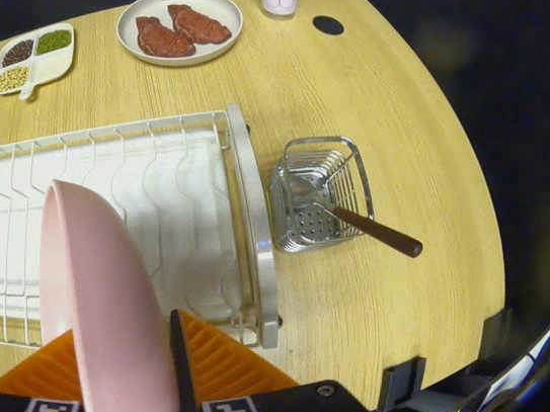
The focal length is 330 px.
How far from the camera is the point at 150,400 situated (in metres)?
0.070

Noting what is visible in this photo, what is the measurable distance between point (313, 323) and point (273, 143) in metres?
0.237

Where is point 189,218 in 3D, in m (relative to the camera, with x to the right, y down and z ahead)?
(-0.089, 0.015, 0.340)

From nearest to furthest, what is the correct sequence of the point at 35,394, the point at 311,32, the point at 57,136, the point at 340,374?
the point at 35,394 → the point at 57,136 → the point at 340,374 → the point at 311,32

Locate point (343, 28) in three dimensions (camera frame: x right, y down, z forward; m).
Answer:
(0.148, -0.322, 0.480)

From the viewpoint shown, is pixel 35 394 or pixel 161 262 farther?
pixel 161 262

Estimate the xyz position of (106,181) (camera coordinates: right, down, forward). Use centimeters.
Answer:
(-18.7, -3.1, 33.6)

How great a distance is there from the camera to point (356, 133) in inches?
16.29

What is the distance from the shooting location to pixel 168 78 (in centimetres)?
40.9

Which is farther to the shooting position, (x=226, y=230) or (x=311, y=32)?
(x=311, y=32)

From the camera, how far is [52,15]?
46.0cm

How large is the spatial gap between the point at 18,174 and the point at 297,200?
0.340 meters

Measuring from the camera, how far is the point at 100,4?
480 millimetres

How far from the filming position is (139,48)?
0.413 metres

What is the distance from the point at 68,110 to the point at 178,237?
263mm

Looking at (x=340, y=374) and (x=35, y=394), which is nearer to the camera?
(x=35, y=394)

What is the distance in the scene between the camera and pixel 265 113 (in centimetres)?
40.7

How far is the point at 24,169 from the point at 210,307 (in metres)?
0.297

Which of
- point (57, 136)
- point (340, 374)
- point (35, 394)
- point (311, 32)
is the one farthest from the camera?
point (311, 32)

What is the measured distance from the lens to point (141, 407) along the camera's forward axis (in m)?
0.067

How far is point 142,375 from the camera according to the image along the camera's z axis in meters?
0.074

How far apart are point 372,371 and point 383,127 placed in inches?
13.26

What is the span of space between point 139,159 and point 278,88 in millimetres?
214
